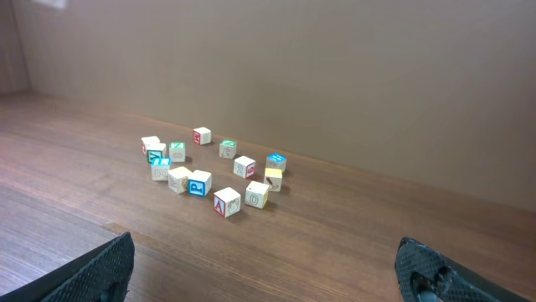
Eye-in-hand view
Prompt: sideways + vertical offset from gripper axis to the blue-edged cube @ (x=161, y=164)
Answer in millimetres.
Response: left: 182, down: 144

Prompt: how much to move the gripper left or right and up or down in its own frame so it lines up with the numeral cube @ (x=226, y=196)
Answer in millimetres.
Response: left: 59, down: 158

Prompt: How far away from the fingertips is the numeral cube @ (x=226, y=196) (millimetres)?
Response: 313

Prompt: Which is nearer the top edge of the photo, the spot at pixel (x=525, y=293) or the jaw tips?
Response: the jaw tips

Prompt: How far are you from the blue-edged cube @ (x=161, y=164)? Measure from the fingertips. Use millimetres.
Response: 413

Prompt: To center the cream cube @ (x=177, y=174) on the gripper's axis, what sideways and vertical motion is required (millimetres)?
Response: left: 144, down: 148

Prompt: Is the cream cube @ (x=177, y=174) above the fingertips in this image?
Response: yes

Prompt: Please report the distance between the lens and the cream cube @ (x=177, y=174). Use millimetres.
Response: 441

